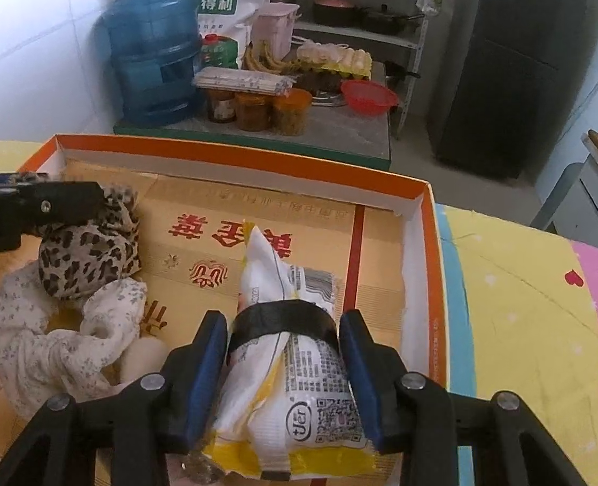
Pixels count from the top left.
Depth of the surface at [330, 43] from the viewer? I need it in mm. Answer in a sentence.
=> Relative to the camera, the surface at [330, 43] sits at a depth of 1553 millimeters.
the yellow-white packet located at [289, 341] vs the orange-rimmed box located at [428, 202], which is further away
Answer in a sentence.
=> Checking the yellow-white packet located at [289, 341] against the orange-rimmed box located at [428, 202], the farther from the camera turns out to be the orange-rimmed box.
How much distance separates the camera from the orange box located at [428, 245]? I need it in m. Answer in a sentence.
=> The depth of the orange box located at [428, 245] is 0.168 meters.
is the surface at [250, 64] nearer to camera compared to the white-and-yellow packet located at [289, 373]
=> no
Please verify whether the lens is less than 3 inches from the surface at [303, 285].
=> no
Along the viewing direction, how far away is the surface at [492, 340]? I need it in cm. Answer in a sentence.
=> The surface at [492, 340] sits 15.8 centimeters from the camera.
